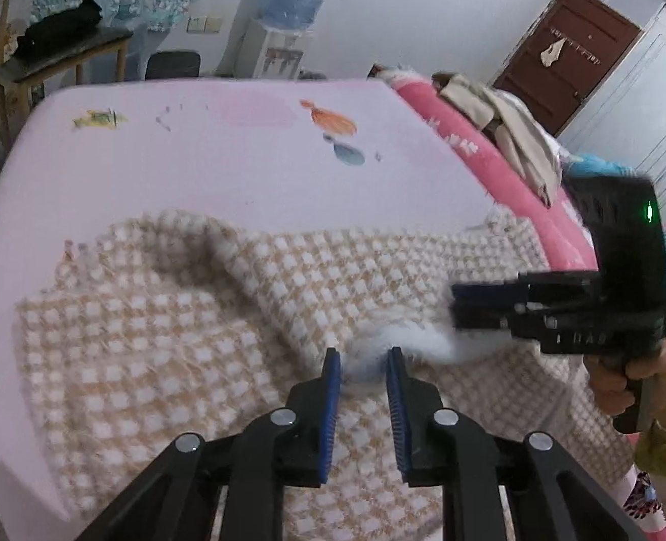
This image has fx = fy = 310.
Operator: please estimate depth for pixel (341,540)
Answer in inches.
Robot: 3.8 in
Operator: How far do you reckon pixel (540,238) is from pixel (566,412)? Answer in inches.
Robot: 10.5 in
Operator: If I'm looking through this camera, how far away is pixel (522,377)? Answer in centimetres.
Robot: 19.8 cm
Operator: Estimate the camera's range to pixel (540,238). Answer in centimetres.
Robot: 37.3 cm
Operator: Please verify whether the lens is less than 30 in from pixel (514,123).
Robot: yes
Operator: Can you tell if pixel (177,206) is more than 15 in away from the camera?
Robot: no
